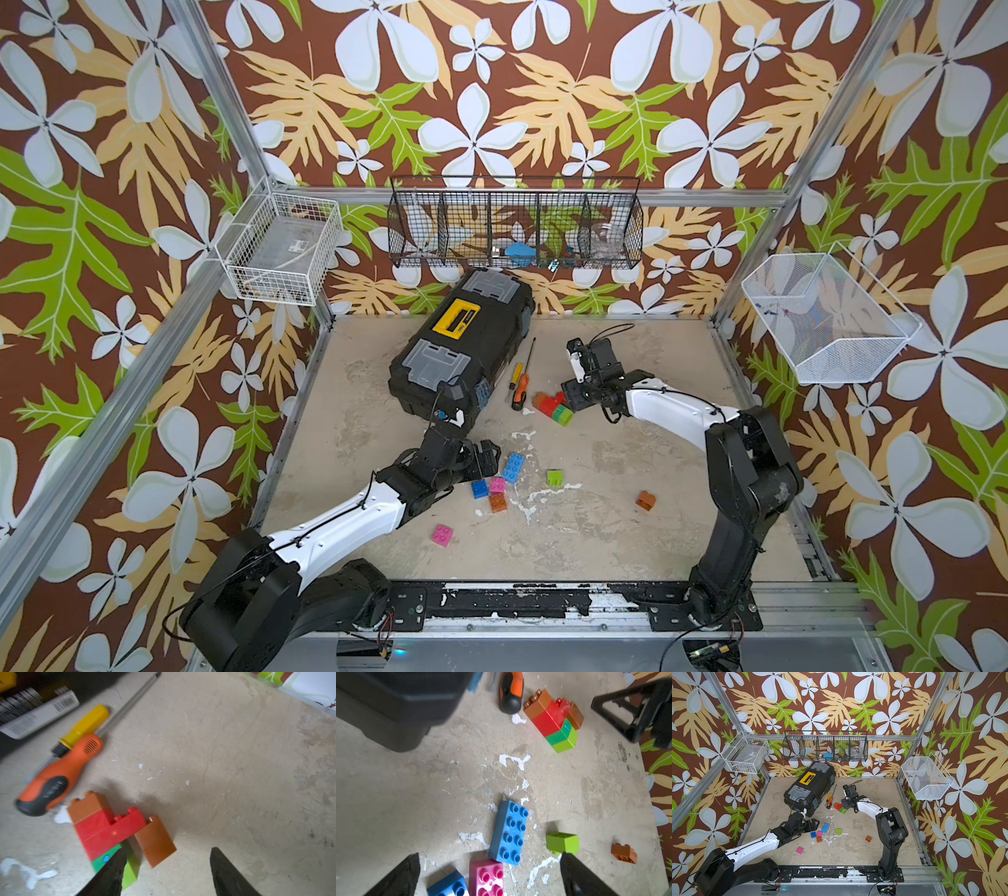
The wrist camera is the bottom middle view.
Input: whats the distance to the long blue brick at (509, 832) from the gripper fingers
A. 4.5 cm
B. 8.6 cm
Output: B
